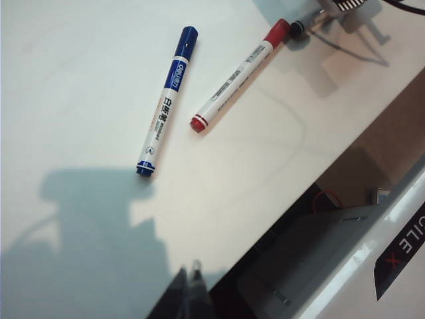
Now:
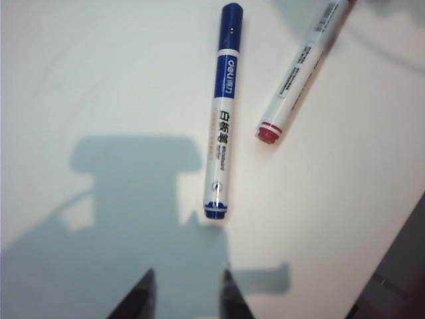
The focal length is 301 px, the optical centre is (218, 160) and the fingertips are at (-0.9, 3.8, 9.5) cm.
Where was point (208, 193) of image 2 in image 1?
[143, 155]
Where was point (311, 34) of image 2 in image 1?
[243, 63]
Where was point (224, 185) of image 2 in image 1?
[155, 151]
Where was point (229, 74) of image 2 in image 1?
[178, 74]
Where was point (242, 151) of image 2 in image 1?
[176, 133]
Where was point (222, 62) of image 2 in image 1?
[175, 64]
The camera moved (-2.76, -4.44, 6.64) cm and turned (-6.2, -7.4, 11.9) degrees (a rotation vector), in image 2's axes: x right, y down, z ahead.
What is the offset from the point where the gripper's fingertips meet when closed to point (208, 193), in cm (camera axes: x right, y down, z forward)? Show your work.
Same point in image 1: (143, 155)
Lens distortion: small
Without the rotation = (143, 155) rotated by (6.2, 7.4, -11.9) degrees = (180, 134)
Parallax in y = 134 - 193 = -59 px
Pixels from centre = 134 - 160 = -26 px
Depth = (focal length × move down - pixels from centre × move ahead) / parallax = (301 × (-4.44) - (-26) × 6.64) / (-59) = (-1336.44 - (-172.64)) / (-59) = -1163.8 / (-59) = 19.7 cm
Right of the camera = (x - centre x) × depth / focal length = (208 - 218) × 19.7 / 301 = -0.7 cm
Down from the camera = (y - centre y) × depth / focal length = (193 - 160) × 19.7 / 301 = 2.2 cm
From the fingertips = (right, down, depth) - fingertips = (-0.7, 2.2, 19.7) - (-0.9, 3.8, 9.5) = (0.2, -1.6, 10.2) cm
Between the fingers? no
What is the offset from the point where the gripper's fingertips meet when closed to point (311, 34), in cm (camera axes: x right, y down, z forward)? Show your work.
Same point in image 1: (243, 63)
Lens distortion: small
Without the rotation = (243, 63) rotated by (6.2, 7.4, -11.9) degrees = (259, 16)
Parallax in x = 259 - 311 = -52 px
Pixels from centre = 259 - 218 = 41 px
Depth = (focal length × move right - pixels from centre × move ahead) / parallax = (301 × (-2.76) - 41 × 6.64) / (-52) = (-830.76 - 272.24) / (-52) = -1103 / (-52) = 21.2 cm
Right of the camera = (x - centre x) × depth / focal length = (311 - 218) × 21.2 / 301 = 6.6 cm
Down from the camera = (y - centre y) × depth / focal length = (34 - 160) × 21.2 / 301 = -8.9 cm
From the fingertips = (right, down, depth) - fingertips = (6.6, -8.9, 21.2) - (-0.9, 3.8, 9.5) = (7.5, -12.7, 11.7) cm
Between the fingers? no
